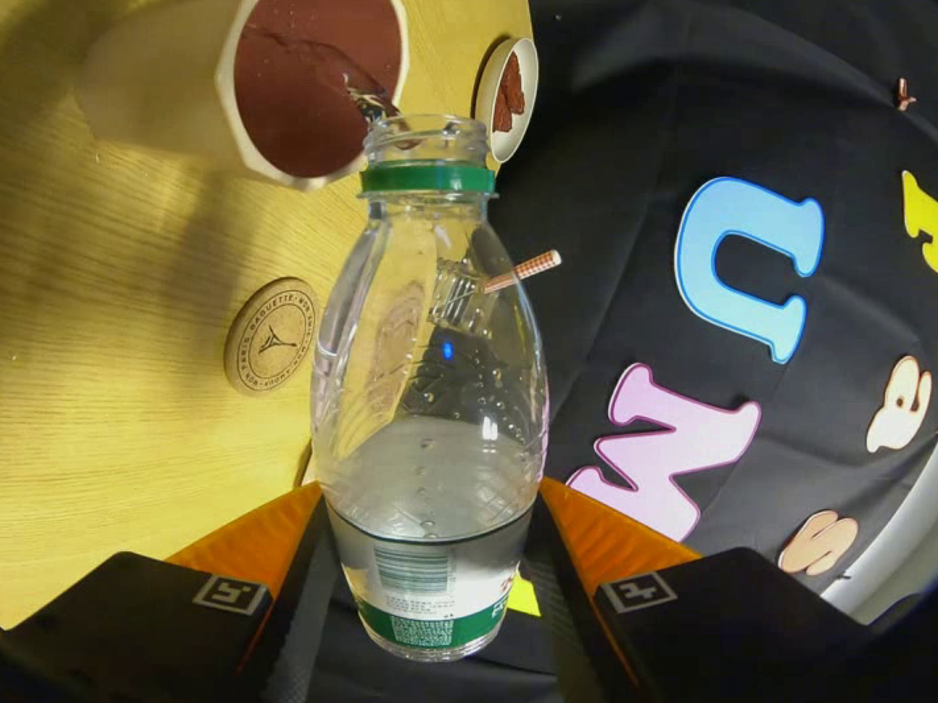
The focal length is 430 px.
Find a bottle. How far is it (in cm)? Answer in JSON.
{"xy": [428, 354], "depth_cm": 9.2}
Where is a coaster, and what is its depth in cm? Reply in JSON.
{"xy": [269, 340], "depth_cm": 27.6}
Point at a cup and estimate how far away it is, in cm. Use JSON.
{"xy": [217, 70], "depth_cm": 7.9}
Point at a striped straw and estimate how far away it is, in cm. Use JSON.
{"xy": [498, 284], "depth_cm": 9.5}
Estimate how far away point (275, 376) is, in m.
0.292
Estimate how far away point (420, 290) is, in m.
0.092
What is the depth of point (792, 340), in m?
0.550
